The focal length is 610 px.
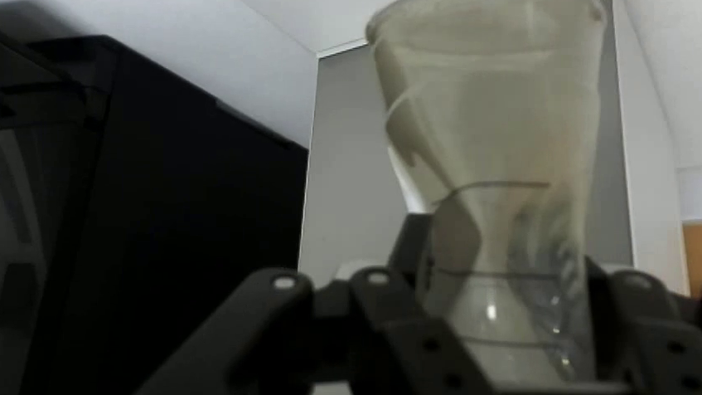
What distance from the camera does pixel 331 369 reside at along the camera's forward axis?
128 millimetres

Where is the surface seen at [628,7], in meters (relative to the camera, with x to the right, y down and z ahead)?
(0.164, -0.112, 0.353)

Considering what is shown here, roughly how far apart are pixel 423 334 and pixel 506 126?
7.6cm

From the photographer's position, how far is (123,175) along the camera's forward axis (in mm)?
427

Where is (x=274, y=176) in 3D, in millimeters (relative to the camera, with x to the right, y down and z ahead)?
(-71, -20, 571)

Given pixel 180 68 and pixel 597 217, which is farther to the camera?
pixel 180 68

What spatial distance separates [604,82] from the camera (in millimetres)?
279

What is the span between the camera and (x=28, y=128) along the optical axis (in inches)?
16.75

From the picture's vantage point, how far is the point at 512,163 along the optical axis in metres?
0.152

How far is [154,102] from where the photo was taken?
0.458 meters

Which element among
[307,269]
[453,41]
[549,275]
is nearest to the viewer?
[549,275]

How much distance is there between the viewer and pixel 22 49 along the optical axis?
38.4 cm

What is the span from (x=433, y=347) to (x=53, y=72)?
386 mm

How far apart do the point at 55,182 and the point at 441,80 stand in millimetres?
320

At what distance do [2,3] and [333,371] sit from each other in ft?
1.276

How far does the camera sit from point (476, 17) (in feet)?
0.533

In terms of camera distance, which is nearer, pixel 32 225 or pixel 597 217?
pixel 597 217

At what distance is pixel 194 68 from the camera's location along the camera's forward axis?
46.7cm

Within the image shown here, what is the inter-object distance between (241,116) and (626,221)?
36.5 centimetres

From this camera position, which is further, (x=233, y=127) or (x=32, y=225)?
(x=233, y=127)

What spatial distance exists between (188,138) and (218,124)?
0.127 feet

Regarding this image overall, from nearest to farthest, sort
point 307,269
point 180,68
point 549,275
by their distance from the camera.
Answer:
point 549,275 → point 307,269 → point 180,68

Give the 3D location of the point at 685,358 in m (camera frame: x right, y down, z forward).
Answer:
(0.051, 0.024, 0.092)
